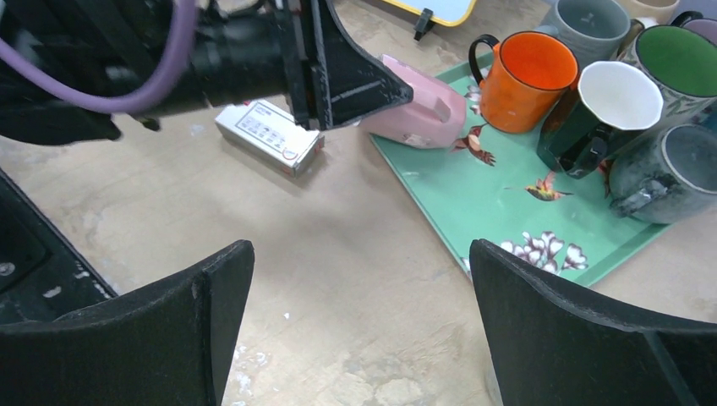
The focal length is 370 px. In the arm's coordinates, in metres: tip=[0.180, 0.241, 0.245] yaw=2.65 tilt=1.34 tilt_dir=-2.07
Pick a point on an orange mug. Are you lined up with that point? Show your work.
Orange mug: at (533, 71)
Spot straight below the gripper: (350, 326)
Gap right in the image ≈ 0.214 m
Gap up in the image ≈ 0.288 m
Image right, in the arm's axes = (cos(yaw), sin(yaw)) = (cos(2.65), sin(2.65)) = (-0.882, 0.472)
Image up, in the arm's axes = (-sin(yaw), cos(yaw)) = (-0.472, -0.882)
Move = gap right × image right + gap up × image up = 0.214 × (-0.882, 0.472) + 0.288 × (-0.472, -0.882) = (-0.325, -0.153) m
New position = tip + move = (0.180, 0.241) + (-0.325, -0.153) = (-0.145, 0.088) m
Length of the move = √((-0.325)² + (-0.153)²) = 0.359 m
Lined up (within 0.02 m)? 0.359 ≥ 0.02, so no
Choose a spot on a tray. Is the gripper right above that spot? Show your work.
Tray: at (563, 233)
Spot straight below the gripper: (350, 326)
Gap right in the image ≈ 0.239 m
Gap up in the image ≈ 0.103 m
Image right, in the arm's axes = (cos(yaw), sin(yaw)) = (cos(2.65), sin(2.65)) = (-0.882, 0.472)
Image up, in the arm's axes = (-sin(yaw), cos(yaw)) = (-0.472, -0.882)
Move = gap right × image right + gap up × image up = 0.239 × (-0.882, 0.472) + 0.103 × (-0.472, -0.882) = (-0.259, 0.022) m
New position = tip + move = (0.180, 0.241) + (-0.259, 0.022) = (-0.079, 0.263) m
Length of the move = √((-0.259)² + 0.022²) = 0.260 m
Lined up (within 0.02 m)? 0.260 ≥ 0.02, so no
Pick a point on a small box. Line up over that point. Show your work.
Small box: at (254, 124)
Spot straight below the gripper: (350, 326)
Gap right in the image ≈ -0.112 m
Gap up in the image ≈ 0.211 m
Image right, in the arm's axes = (cos(yaw), sin(yaw)) = (cos(2.65), sin(2.65)) = (-0.882, 0.472)
Image up, in the arm's axes = (-sin(yaw), cos(yaw)) = (-0.472, -0.882)
Move = gap right × image right + gap up × image up = -0.112 × (-0.882, 0.472) + 0.211 × (-0.472, -0.882) = (-0.001, -0.239) m
New position = tip + move = (0.180, 0.241) + (-0.001, -0.239) = (0.179, 0.002) m
Length of the move = √((-0.001)² + (-0.239)²) = 0.239 m
Lined up already (within 0.02 m)? 0.239 ≥ 0.02, so no
